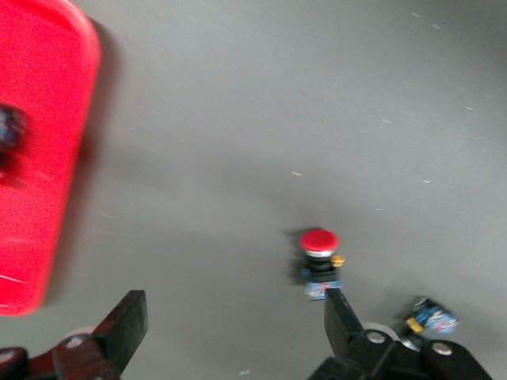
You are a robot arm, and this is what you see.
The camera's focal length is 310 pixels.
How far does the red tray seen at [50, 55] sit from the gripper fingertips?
Around 28.1 centimetres, I'd say.

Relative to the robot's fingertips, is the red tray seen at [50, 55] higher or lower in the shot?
The red tray seen at [50, 55] is higher in the shot.

